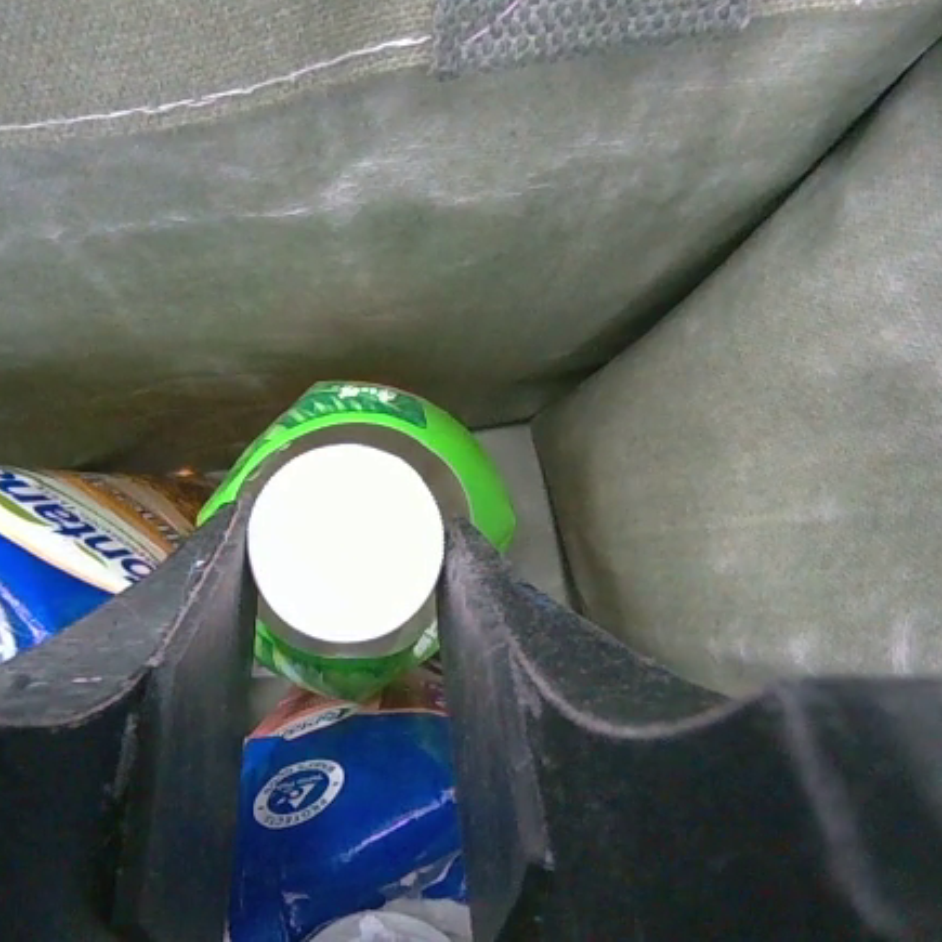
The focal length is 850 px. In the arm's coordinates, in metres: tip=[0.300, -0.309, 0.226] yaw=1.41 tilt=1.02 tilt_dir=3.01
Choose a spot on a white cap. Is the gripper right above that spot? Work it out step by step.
White cap: pixel (347, 518)
Going straight down, the gripper lands at: (348, 536)
Offset right in the image ≈ 0.001 m
Offset up in the image ≈ 0.002 m
Image right, in the arm's axes = (cos(yaw), sin(yaw)) = (cos(1.41), sin(1.41)) = (0.160, 0.987)
Image up, in the arm's axes = (-sin(yaw), cos(yaw)) = (-0.987, 0.160)
Move = offset right * image right + offset up * image up = 0.001 * (0.160, 0.987) + 0.002 * (-0.987, 0.160) = (-0.002, 0.001) m
Target = tip + move = (0.300, -0.309) + (-0.002, 0.001) = (0.298, -0.308) m
Length of the move = sqrt((-0.002)^2 + 0.001^2) = 0.002 m
Lined up (within 0.02 m)? 0.002 < 0.02, so yes
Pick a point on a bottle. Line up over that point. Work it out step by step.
Bottle: pixel (362, 475)
Going straight down, the gripper lands at: (348, 536)
Offset right in the image ≈ 0.003 m
Offset up in the image ≈ 0.010 m
Image right, in the arm's axes = (cos(yaw), sin(yaw)) = (cos(1.41), sin(1.41)) = (0.160, 0.987)
Image up, in the arm's axes = (-sin(yaw), cos(yaw)) = (-0.987, 0.160)
Move = offset right * image right + offset up * image up = 0.003 * (0.160, 0.987) + 0.010 * (-0.987, 0.160) = (-0.009, 0.005) m
Target = tip + move = (0.300, -0.309) + (-0.009, 0.005) = (0.291, -0.304) m
Length of the move = sqrt((-0.009)^2 + 0.005^2) = 0.010 m
Lined up before the move (within 0.02 m)? 0.010 < 0.02, so yes
